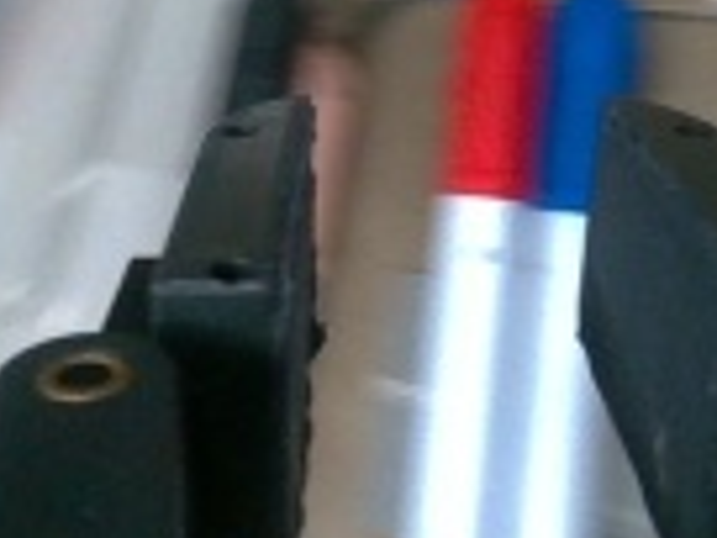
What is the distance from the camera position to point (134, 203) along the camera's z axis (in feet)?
0.821

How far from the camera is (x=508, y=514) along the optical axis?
206mm

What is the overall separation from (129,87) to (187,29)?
0.018m

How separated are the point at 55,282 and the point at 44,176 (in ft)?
0.079

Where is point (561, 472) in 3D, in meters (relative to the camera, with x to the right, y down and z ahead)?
(0.035, 0.035, 0.207)

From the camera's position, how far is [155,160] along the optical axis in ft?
0.823

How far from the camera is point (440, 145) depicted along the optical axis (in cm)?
23.9

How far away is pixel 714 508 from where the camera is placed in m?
0.078

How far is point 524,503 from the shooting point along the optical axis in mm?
206

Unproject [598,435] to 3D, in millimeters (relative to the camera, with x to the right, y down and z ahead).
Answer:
(43, 29, 209)

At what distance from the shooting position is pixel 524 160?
21.4 cm

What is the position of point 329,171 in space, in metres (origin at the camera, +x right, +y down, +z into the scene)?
(-0.006, -0.021, 0.240)

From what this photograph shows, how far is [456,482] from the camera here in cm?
20.7

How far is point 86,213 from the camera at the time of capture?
252 mm
